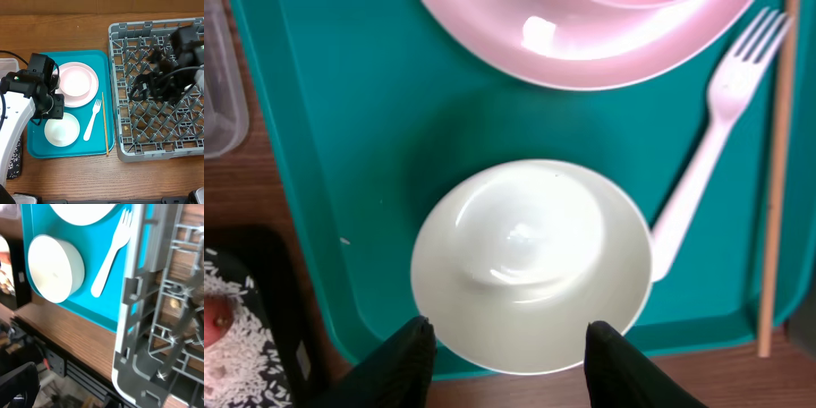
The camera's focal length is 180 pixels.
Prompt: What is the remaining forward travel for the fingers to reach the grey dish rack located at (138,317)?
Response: ~13.4 centimetres

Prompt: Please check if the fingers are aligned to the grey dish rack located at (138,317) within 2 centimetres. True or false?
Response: false

